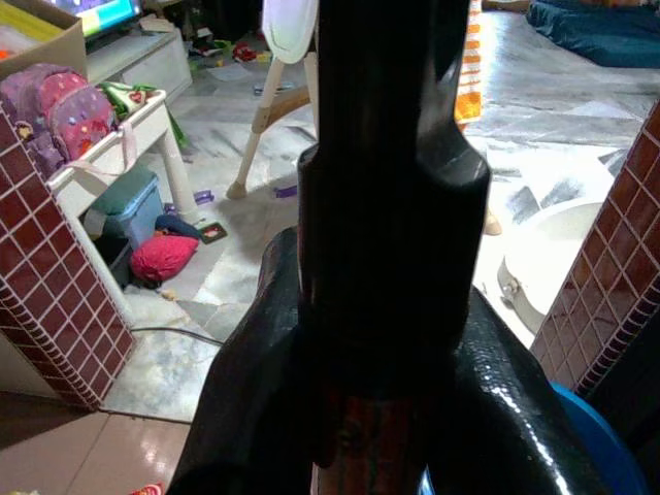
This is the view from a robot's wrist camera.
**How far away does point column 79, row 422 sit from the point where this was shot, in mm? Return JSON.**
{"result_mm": 812}

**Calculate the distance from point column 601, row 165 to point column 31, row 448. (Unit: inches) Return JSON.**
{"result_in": 66.5}

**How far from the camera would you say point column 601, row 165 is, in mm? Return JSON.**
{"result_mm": 1372}

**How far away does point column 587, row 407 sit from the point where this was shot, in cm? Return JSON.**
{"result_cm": 54.6}

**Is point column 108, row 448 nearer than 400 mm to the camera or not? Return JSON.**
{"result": false}

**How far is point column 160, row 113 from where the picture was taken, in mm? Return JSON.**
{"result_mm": 1044}

